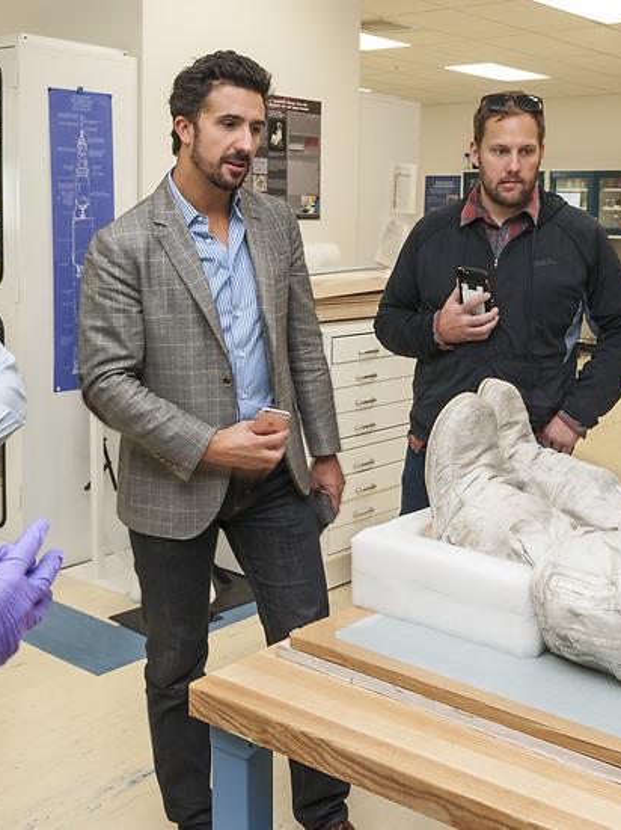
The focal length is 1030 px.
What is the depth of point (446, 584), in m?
1.511
